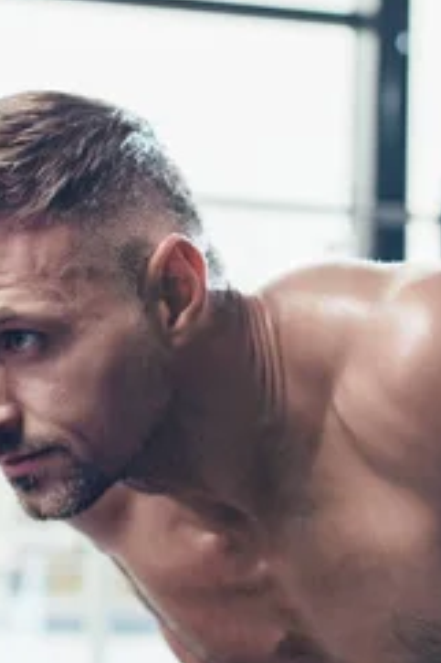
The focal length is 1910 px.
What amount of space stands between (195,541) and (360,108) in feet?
11.1

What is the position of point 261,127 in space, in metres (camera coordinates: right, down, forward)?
(0.10, -0.48, 4.53)

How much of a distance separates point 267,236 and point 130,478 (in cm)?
327

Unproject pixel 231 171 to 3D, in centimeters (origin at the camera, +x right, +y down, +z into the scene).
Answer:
(3, -37, 447)

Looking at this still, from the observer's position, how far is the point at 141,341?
1156mm

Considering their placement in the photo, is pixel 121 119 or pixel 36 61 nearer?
pixel 121 119

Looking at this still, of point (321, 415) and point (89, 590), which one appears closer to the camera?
point (321, 415)

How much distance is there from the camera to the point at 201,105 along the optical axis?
4.49m

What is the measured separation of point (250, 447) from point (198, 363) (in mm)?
75

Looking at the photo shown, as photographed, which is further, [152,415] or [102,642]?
[102,642]

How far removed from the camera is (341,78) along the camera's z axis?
4.65 meters

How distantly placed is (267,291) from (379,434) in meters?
0.16

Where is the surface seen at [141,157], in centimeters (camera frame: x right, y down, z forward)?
(-5, -11, 119)

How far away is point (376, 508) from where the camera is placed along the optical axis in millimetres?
1216

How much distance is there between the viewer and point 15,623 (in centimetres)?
453

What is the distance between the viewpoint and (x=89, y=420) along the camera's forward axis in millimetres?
1142

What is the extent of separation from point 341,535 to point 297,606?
7 cm

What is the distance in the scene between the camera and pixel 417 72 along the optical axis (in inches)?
183

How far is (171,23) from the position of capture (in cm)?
448

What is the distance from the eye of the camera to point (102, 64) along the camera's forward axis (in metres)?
4.42

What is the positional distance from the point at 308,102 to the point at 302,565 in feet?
11.2
